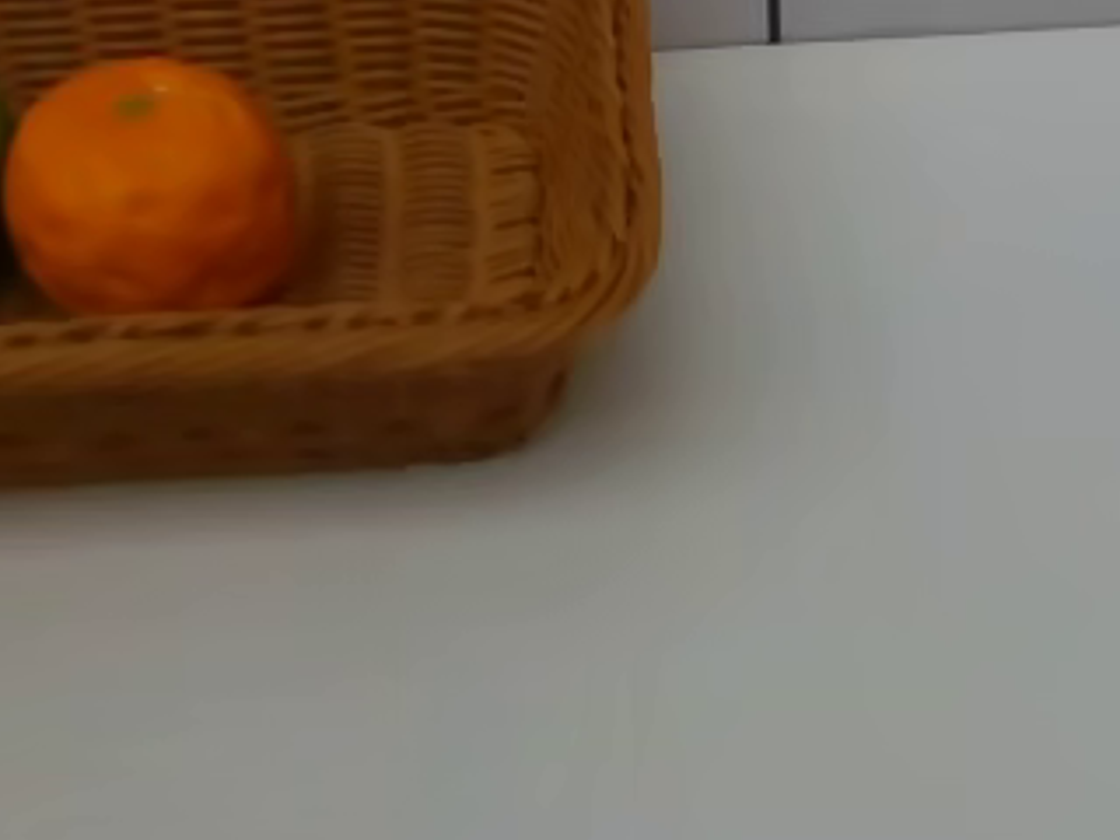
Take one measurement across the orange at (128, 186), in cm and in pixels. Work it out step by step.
Actual size ≈ 7.1 cm
Endpoints: (4, 192), (291, 179)
Apparent size = √((291 - 4)² + (192 - 179)²) = 287 px
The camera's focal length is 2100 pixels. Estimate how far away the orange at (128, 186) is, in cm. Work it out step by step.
Distance from the camera = focal length × actual size / apparent size = 2100 × 7.1 / 287 = 52.0 cm
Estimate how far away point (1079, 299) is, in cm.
58.3
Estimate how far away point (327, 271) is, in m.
0.588
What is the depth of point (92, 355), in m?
0.480
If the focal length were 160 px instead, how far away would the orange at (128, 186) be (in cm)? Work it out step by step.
Distance from the camera = focal length × actual size / apparent size = 160 × 7.1 / 287 = 4.0 cm
